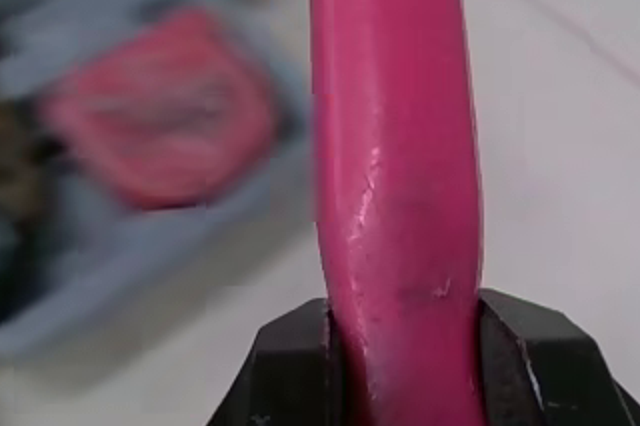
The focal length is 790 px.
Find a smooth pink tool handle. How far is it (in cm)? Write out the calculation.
Position in the image: (399, 183)
Opposite edges: (319, 167), (477, 160)
Size in the image = √((477 − 319)² + (167 − 160)²) = 158 px
Physical size ≈ 1.9 cm
Depth = focal length × physical size ÷ size in the image = 790 × 1.9 ÷ 158 = 9.5 cm
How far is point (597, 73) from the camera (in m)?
0.277
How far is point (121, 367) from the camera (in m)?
0.215
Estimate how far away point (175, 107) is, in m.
0.226
